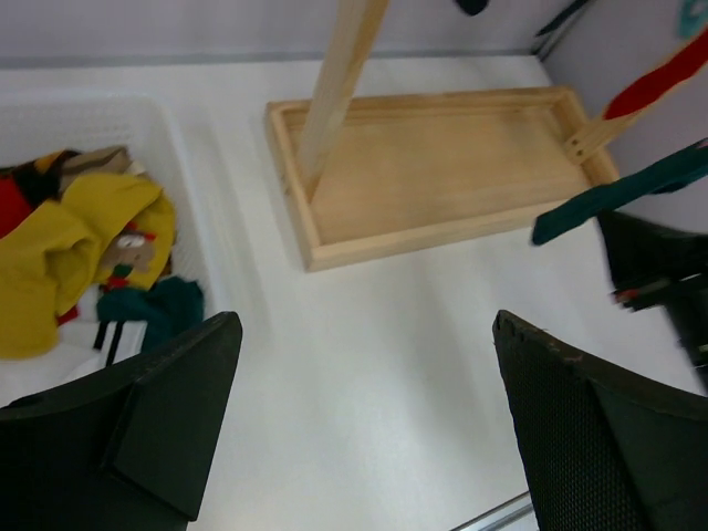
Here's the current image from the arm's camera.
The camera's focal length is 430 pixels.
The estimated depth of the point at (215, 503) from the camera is 44.3 cm.
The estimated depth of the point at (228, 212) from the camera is 56.7 cm.
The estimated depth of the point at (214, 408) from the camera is 12.5 cm.
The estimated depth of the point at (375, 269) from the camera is 59.6 cm.
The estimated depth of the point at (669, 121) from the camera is 71.7 cm.
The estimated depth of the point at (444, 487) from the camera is 51.4 cm.
